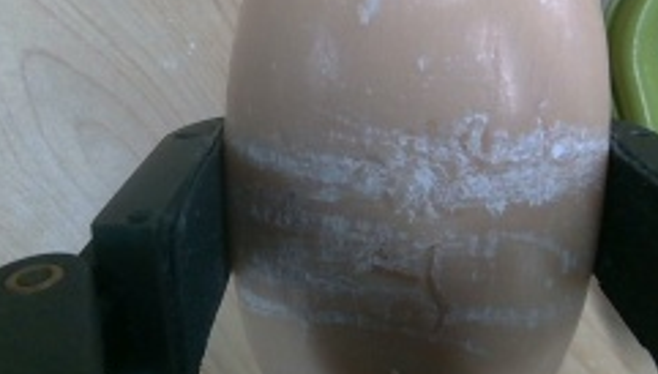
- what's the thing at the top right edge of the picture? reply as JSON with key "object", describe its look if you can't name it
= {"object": "green item with a curved edge"}
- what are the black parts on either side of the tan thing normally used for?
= gripping and holding objects
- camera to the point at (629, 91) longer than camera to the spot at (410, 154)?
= Yep.
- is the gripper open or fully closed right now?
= partly open, around an object
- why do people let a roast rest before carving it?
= Resting helps the meat hold on to its juices when it's cut.
